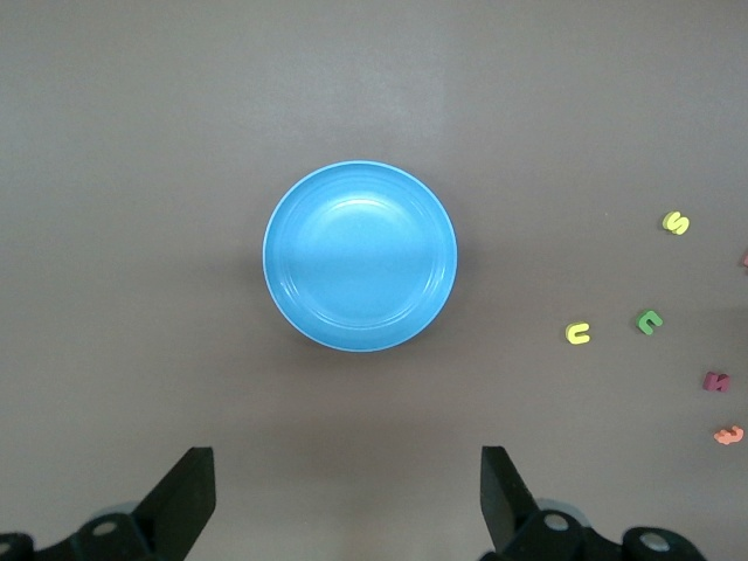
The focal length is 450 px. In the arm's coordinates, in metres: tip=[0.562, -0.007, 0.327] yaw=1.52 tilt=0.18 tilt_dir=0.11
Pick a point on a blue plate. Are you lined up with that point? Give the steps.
Blue plate: at (359, 250)
Where the gripper would land: (358, 263)
Error right in the image ≈ 0.001 m
Error up in the image ≈ 0.013 m
Image right, in the arm's axes = (cos(yaw), sin(yaw)) = (cos(1.52), sin(1.52)) = (0.051, 0.999)
Image up, in the arm's axes = (-sin(yaw), cos(yaw)) = (-0.999, 0.051)
Move = error right · image right + error up · image up = 0.001 · (0.051, 0.999) + 0.013 · (-0.999, 0.051) = (-0.013, 0.002) m
New position = tip + move = (0.562, -0.007) + (-0.013, 0.002) = (0.549, -0.005) m
Distance to move = √((-0.013)² + 0.002²) = 0.013 m
Lined up (within 0.02 m)? 0.013 < 0.02, so yes
